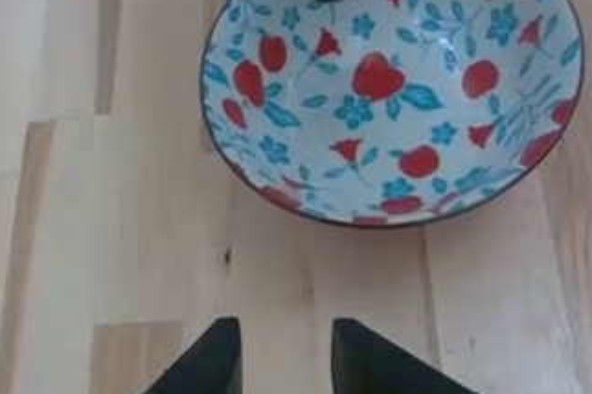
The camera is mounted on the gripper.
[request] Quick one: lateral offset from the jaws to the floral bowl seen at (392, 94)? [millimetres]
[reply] 54 mm to the right.
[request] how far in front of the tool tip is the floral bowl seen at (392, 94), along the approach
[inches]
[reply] Roughly 5.7 in.
